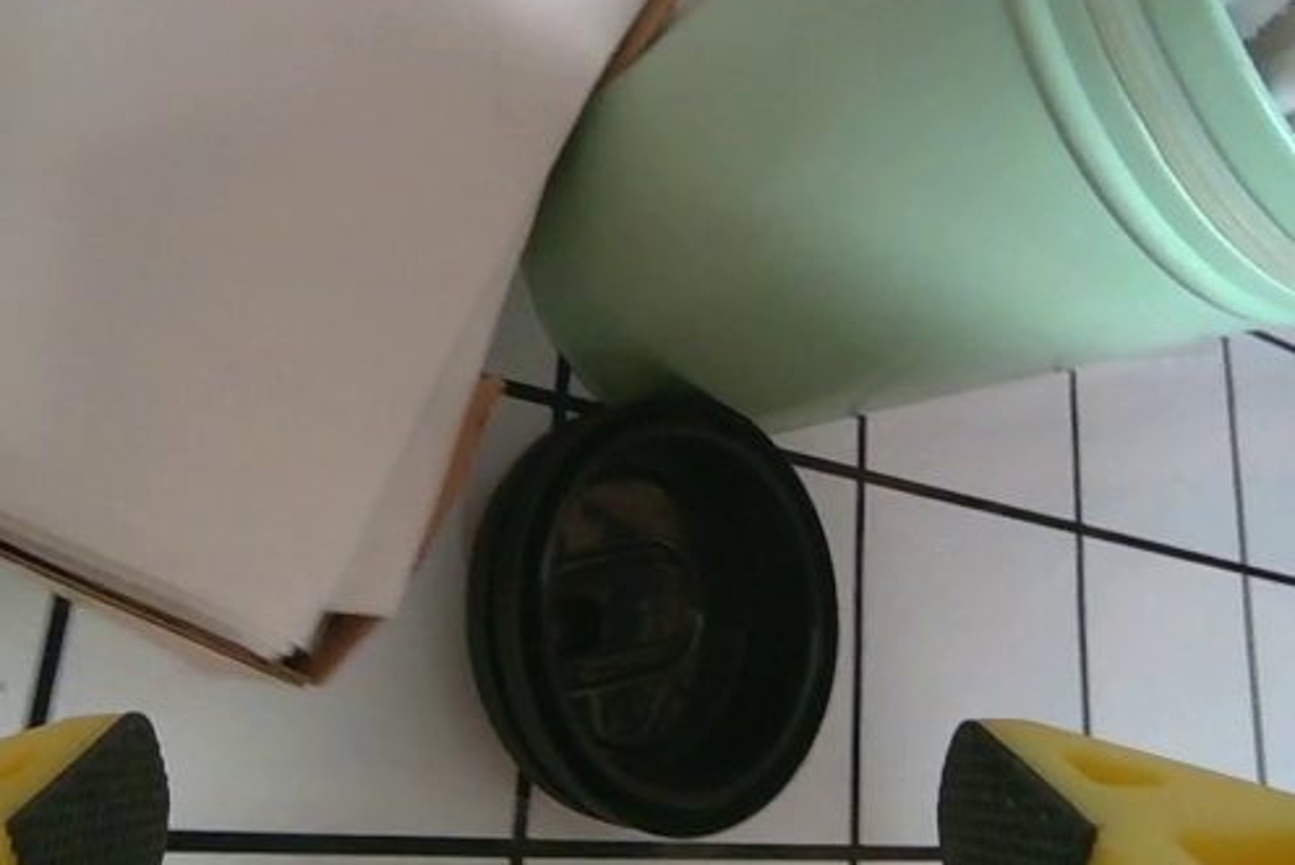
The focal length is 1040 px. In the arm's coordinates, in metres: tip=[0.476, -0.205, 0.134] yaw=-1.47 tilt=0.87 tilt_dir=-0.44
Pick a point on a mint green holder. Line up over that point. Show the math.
Mint green holder: pixel (883, 150)
Where the gripper would land: (213, 708)
Offset right in the picture ≈ 0.068 m
Offset up in the picture ≈ 0.086 m
Picture right, in the arm's axes = (cos(yaw), sin(yaw)) = (cos(-1.47), sin(-1.47)) = (0.101, -0.995)
Picture up, in the arm's axes = (-sin(yaw), cos(yaw)) = (0.995, 0.101)
Move = offset right × picture right + offset up × picture up = 0.068 × (0.101, -0.995) + 0.086 × (0.995, 0.101) = (0.092, -0.059) m
Goal = tip + move = (0.476, -0.205) + (0.092, -0.059) = (0.568, -0.264) m
Length of the move = √(0.092² + (-0.059)²) = 0.109 m
Lined up before the move (within 0.02 m)? 0.109 ≥ 0.02, so no
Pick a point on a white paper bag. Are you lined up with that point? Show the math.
White paper bag: pixel (103, 150)
Where the gripper would land: (213, 708)
Offset right in the picture ≈ -0.035 m
Offset up in the picture ≈ 0.088 m
Picture right, in the arm's axes = (cos(yaw), sin(yaw)) = (cos(-1.47), sin(-1.47)) = (0.101, -0.995)
Picture up, in the arm's axes = (-sin(yaw), cos(yaw)) = (0.995, 0.101)
Move = offset right × picture right + offset up × picture up = -0.035 × (0.101, -0.995) + 0.088 × (0.995, 0.101) = (0.084, 0.044) m
Goal = tip + move = (0.476, -0.205) + (0.084, 0.044) = (0.560, -0.161) m
Length of the move = √(0.084² + 0.044²) = 0.095 m
Lined up (within 0.02 m)? 0.095 ≥ 0.02, so no
